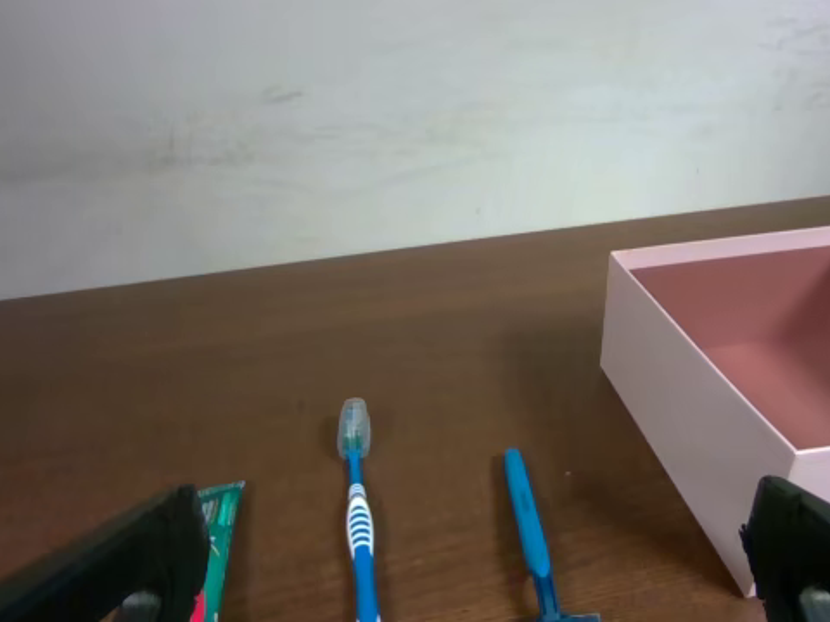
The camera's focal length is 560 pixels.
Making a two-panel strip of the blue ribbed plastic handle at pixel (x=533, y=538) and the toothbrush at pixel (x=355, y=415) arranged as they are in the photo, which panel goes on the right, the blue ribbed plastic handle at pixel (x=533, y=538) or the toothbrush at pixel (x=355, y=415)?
the blue ribbed plastic handle
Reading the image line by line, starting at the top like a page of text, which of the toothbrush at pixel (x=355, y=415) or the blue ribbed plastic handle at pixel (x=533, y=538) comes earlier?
the toothbrush
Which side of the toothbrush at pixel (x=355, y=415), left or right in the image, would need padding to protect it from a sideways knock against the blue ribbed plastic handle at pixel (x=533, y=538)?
right
